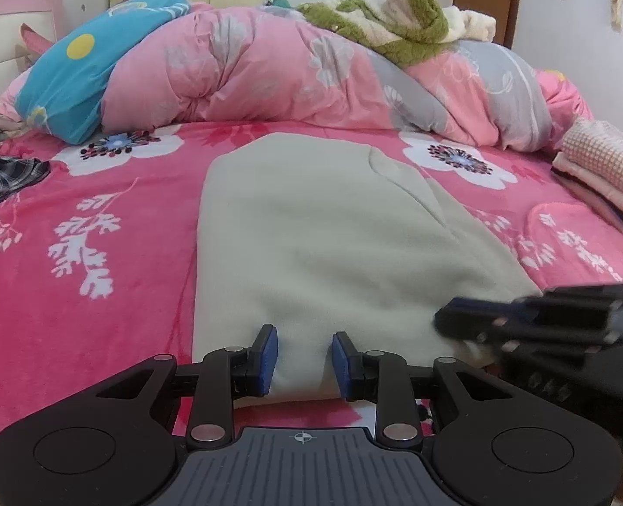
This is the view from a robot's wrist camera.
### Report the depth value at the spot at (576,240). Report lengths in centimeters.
36.2

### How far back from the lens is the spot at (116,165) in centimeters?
38.2

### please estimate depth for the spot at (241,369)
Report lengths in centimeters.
10.4

